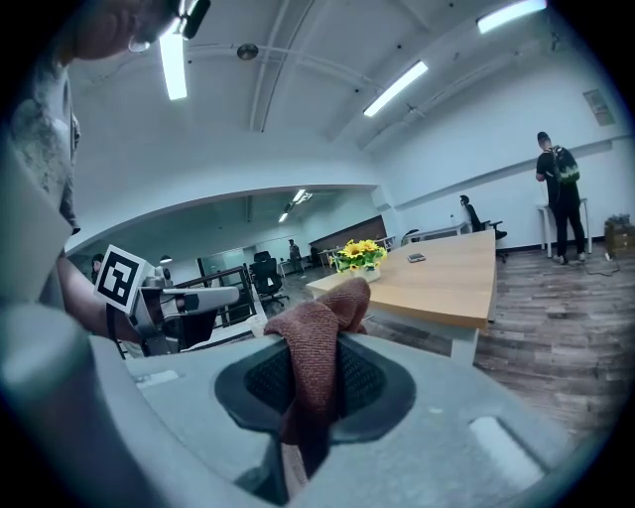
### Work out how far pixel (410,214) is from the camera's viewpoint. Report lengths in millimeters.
3273 millimeters.

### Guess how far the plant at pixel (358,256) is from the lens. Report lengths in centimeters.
55.5 centimeters.

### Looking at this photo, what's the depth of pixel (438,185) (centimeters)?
243.6 centimeters.

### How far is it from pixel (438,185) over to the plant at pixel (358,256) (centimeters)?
328.4 centimeters.

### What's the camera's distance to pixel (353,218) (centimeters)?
495.8 centimeters.

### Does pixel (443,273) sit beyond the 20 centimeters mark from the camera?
Yes.

